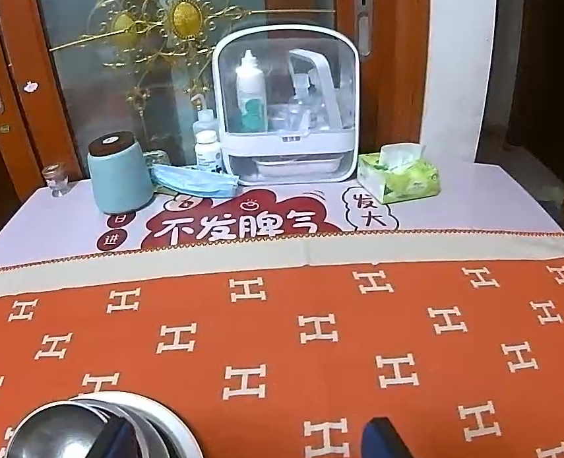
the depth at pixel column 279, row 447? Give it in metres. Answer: 0.35 meters
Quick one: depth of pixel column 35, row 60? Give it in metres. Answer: 0.71 meters
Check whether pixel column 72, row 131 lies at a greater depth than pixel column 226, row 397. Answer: yes
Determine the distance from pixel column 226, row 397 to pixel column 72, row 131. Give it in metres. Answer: 0.75 meters
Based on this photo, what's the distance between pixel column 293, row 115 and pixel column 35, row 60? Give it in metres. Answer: 0.57 meters
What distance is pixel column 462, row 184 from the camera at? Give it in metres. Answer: 0.81 meters
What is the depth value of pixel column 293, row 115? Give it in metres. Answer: 0.74 meters
